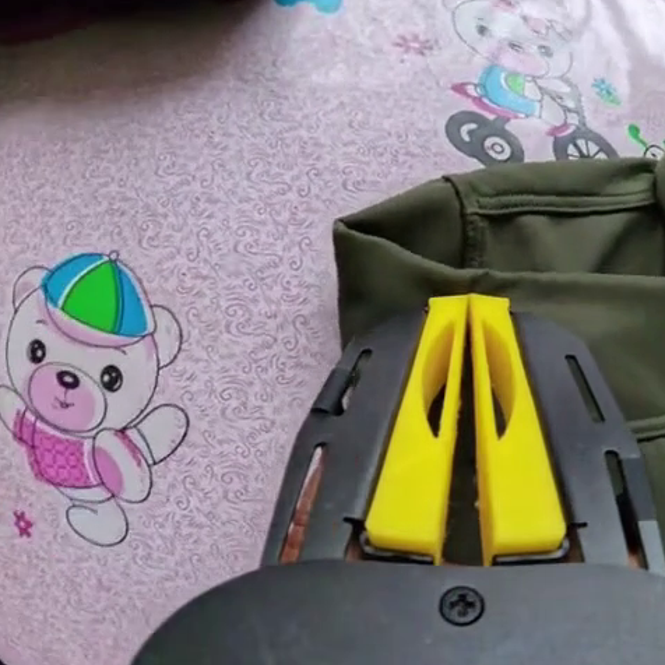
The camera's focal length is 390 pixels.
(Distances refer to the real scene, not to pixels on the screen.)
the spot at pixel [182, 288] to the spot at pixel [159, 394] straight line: 0.049 m
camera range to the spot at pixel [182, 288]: 0.182 m
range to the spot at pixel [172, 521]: 0.169 m
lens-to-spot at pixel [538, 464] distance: 0.067 m
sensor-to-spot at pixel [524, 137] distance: 0.196 m
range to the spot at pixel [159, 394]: 0.176 m
